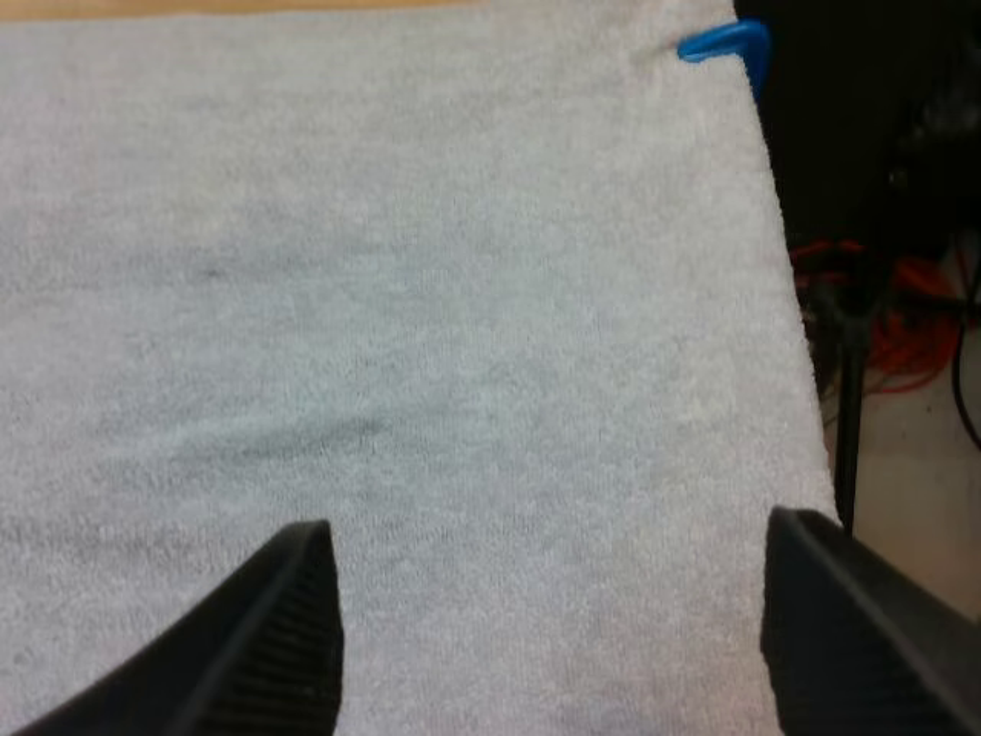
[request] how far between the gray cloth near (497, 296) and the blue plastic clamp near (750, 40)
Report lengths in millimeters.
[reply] 236 mm
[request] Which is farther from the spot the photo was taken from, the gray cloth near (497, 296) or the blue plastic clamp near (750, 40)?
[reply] the blue plastic clamp
